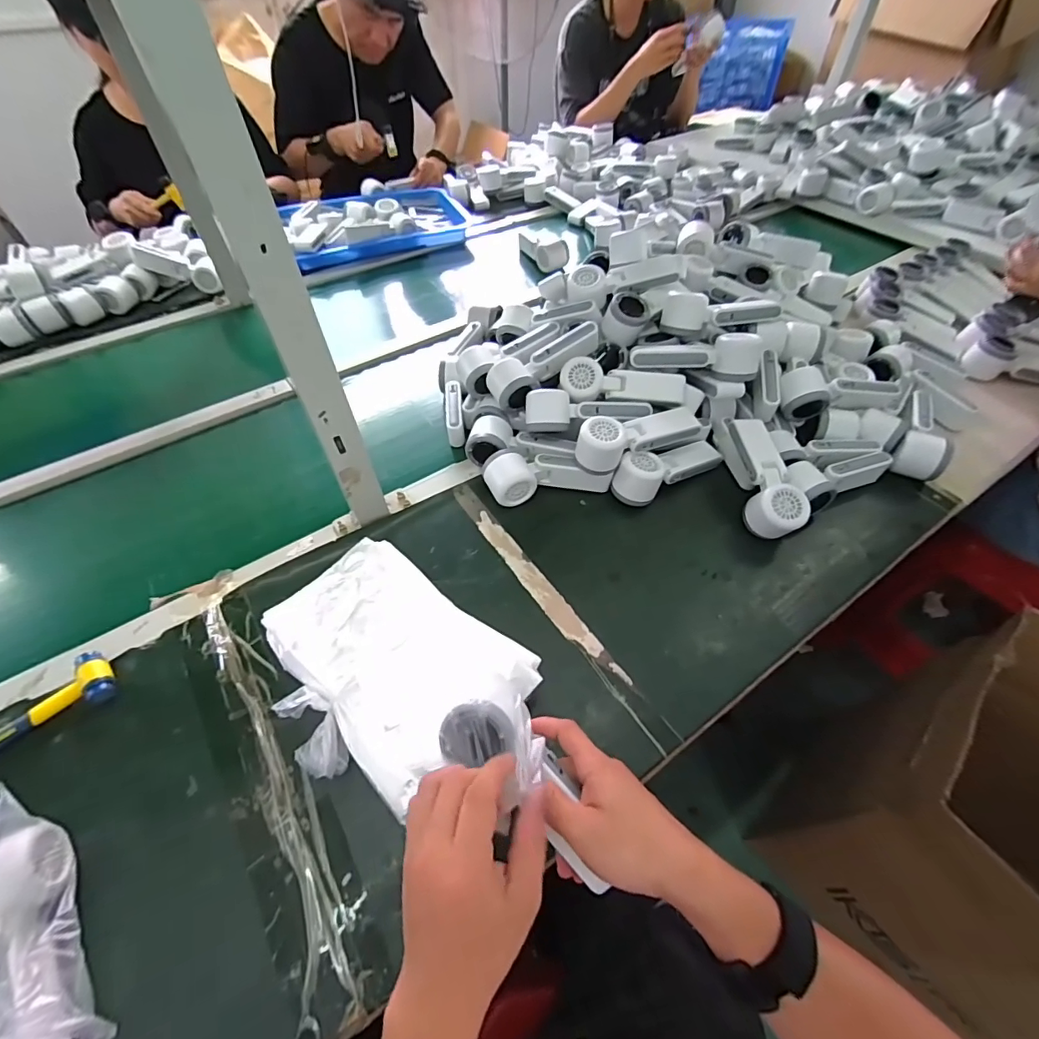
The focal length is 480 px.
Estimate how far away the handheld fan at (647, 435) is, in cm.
61.5
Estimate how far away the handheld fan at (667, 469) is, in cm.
63.9
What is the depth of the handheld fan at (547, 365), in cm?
66.8
